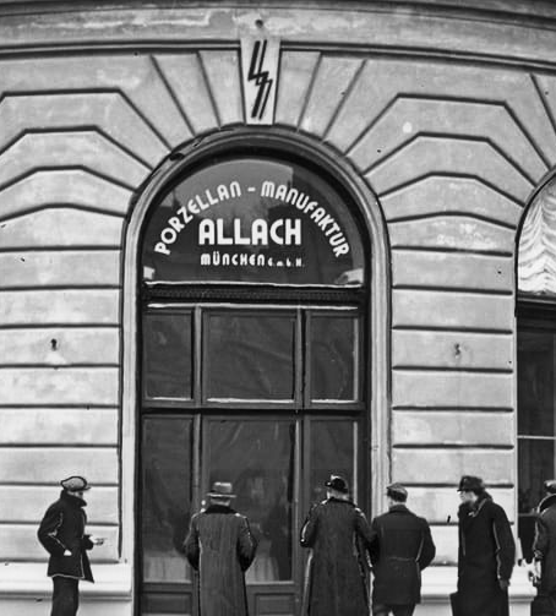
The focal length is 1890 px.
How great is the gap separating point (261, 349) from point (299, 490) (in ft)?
4.90

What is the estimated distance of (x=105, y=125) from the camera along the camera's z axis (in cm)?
1940

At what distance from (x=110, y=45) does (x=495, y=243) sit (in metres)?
4.49

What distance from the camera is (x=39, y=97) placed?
19.6 meters

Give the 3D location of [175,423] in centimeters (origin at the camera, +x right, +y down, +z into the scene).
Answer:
(-104, 118, 1934)

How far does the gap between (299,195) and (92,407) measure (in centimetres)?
310

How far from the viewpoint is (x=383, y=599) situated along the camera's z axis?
712 inches

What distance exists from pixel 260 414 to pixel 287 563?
5.07ft

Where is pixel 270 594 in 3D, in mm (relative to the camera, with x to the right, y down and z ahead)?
(-81, 2909, 19254)

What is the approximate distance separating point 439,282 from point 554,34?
121 inches

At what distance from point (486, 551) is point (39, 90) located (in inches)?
260

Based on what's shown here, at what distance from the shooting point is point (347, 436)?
771 inches

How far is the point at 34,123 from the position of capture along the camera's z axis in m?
19.5

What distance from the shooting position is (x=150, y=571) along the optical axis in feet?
63.1

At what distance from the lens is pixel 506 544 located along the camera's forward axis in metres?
17.5

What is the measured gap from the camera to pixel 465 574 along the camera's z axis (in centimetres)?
1771

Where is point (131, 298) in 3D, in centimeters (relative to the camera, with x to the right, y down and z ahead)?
(-149, -10, 1919)

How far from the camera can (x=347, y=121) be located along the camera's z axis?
19.5 meters
